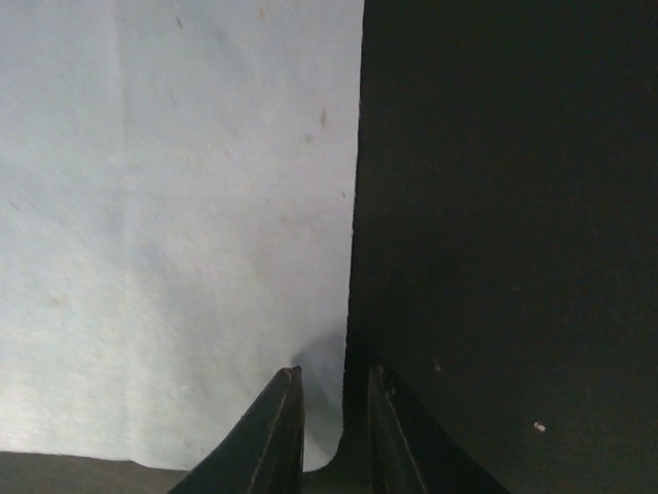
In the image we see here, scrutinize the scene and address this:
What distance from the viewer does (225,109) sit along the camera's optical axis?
0.091 metres

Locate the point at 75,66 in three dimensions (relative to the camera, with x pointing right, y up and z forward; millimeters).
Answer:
(-57, 42, 91)

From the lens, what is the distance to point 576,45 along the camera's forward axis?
0.087m

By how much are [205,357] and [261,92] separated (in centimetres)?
6.3

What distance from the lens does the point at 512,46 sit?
0.088 metres

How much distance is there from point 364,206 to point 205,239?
0.038 m

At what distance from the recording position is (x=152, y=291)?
3.76 inches

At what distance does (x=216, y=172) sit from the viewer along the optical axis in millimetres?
93

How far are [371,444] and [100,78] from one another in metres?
0.104

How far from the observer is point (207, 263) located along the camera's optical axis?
0.311ft

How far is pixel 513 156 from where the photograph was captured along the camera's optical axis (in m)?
0.090

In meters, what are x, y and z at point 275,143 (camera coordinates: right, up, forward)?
(-0.011, 0.024, 0.092)

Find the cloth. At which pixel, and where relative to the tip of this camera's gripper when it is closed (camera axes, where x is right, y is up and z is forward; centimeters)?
(176,227), offset (-3.8, 3.8, -0.1)

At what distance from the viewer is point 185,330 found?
9.6cm

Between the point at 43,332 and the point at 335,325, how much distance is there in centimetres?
7.2
